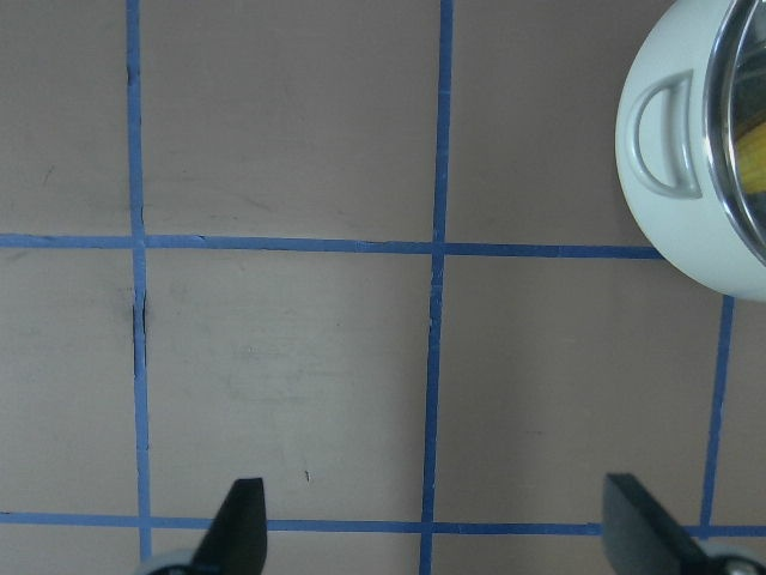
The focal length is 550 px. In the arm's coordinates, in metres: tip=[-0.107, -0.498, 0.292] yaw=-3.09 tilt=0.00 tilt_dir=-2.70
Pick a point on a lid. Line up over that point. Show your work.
Lid: at (735, 60)
Where the gripper would land: (400, 323)
Offset right in the image: about 0.183 m
Offset up in the image: about 0.165 m
Image right, in the arm's axes = (cos(yaw), sin(yaw)) = (cos(-3.09), sin(-3.09)) = (-0.999, -0.052)
Image up, in the arm's axes = (-sin(yaw), cos(yaw)) = (0.052, -0.999)
Move = offset right * image right + offset up * image up = 0.183 * (-0.999, -0.052) + 0.165 * (0.052, -0.999) = (-0.174, -0.174) m
New position = tip + move = (-0.107, -0.498) + (-0.174, -0.174) = (-0.281, -0.672) m
Length of the move = sqrt((-0.174)^2 + (-0.174)^2) = 0.246 m
Lined up before moving (within 0.02 m)? 0.246 >= 0.02, so no
